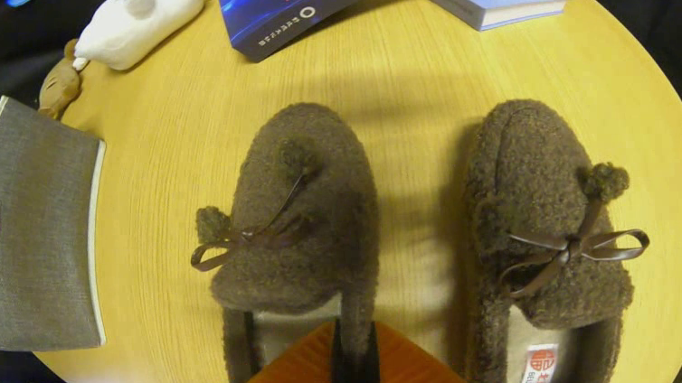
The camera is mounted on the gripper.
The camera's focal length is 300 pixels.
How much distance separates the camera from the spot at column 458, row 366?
5.9 inches.
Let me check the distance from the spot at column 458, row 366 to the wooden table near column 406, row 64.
10.4 inches.
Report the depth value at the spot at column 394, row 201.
7.5 inches.
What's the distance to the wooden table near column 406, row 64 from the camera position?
8.7 inches.
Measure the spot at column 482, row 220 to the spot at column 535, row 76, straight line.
6.8 inches.
